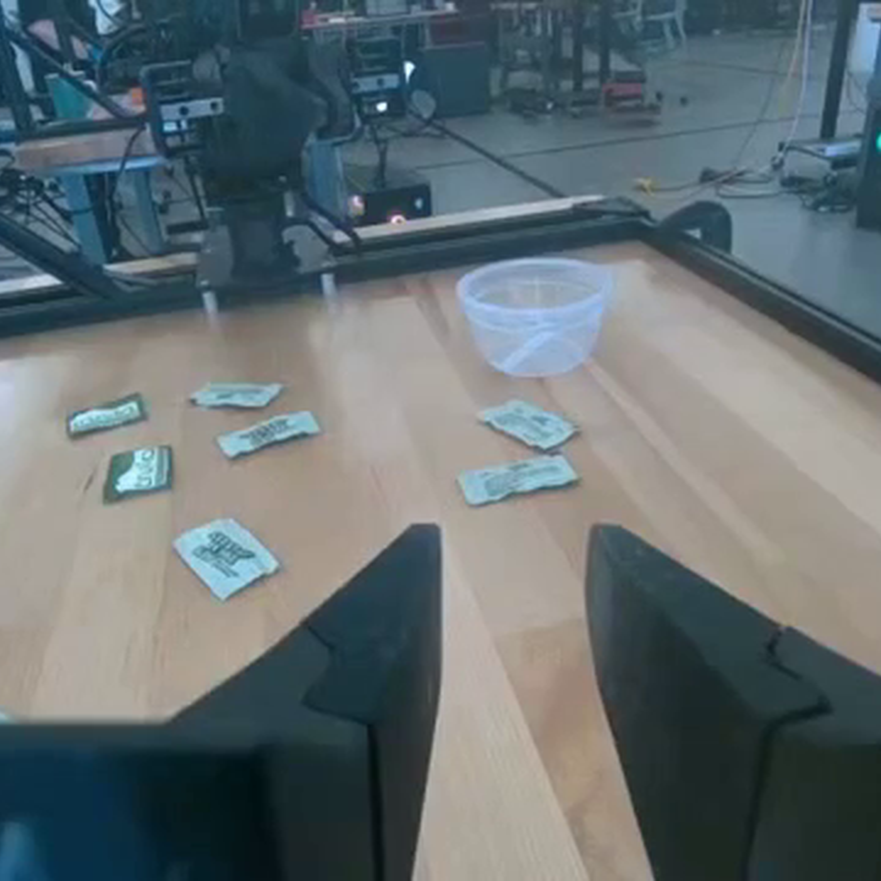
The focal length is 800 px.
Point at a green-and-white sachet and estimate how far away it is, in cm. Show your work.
Location: (546, 473)
Opposite edges: (463, 491), (568, 465)
Apparent size = sqrt((568 - 463)^2 + (491 - 465)^2) = 108 px
Actual size ≈ 6.0 cm
Depth = focal length * actual size / apparent size = 800 * 6.0 / 108 = 44.4 cm
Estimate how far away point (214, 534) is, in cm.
40.9
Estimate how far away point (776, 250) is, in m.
3.52
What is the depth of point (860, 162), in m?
3.65
